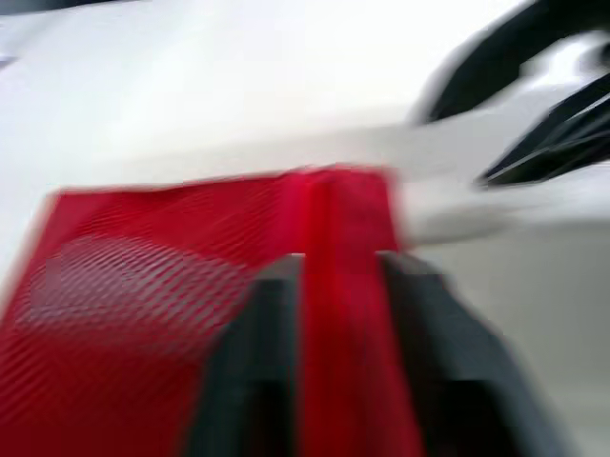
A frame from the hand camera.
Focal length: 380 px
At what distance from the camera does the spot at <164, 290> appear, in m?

0.136m.

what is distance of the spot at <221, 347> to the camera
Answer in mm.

66mm.

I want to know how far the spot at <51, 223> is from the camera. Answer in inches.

6.8in.

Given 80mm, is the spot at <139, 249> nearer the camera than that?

No.

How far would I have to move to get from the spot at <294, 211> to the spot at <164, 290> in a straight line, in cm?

5.8cm.

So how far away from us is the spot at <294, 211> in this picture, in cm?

15.1cm.

